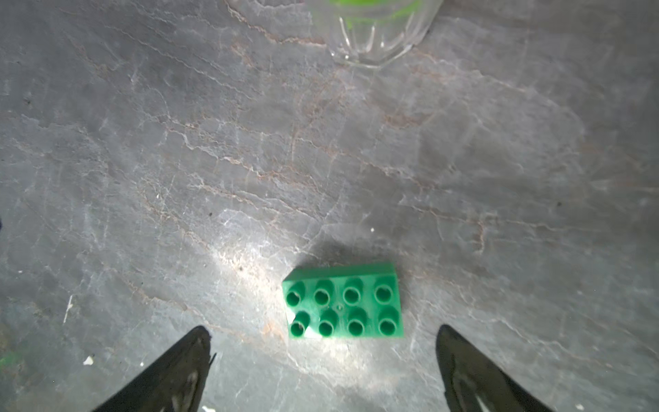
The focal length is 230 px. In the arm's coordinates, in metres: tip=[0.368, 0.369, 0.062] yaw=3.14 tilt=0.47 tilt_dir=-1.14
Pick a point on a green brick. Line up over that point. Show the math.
Green brick: pixel (342, 301)
Where the gripper would land: (336, 302)
Error right in the image ≈ 0.004 m
Error up in the image ≈ 0.001 m
Image right, in the arm's axes = (cos(yaw), sin(yaw)) = (cos(3.14), sin(3.14)) = (-1.000, 0.002)
Image up, in the arm's axes = (-sin(yaw), cos(yaw)) = (-0.002, -1.000)
Move = error right × image right + error up × image up = 0.004 × (-1.000, 0.002) + 0.001 × (-0.002, -1.000) = (-0.004, -0.001) m
New position = tip + move = (0.368, 0.369) + (-0.004, -0.001) = (0.364, 0.368) m
Distance to move = √((-0.004)² + (-0.001)²) = 0.004 m
Lined up before moving (within 0.02 m)? 0.004 < 0.02, so yes
